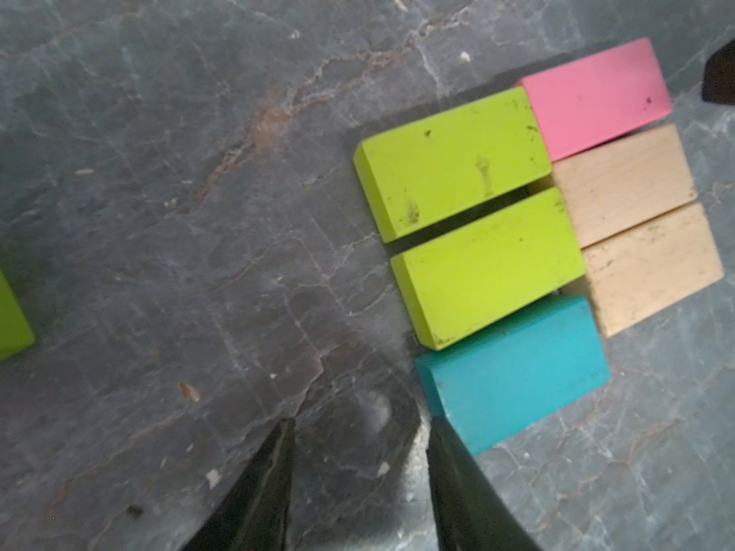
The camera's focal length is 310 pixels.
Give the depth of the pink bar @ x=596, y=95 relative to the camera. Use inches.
4.4
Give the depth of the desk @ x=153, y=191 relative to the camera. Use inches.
3.5
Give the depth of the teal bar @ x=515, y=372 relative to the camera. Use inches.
3.9
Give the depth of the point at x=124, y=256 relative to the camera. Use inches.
3.4
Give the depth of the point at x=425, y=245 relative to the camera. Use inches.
3.7
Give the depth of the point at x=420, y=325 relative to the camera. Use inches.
3.9
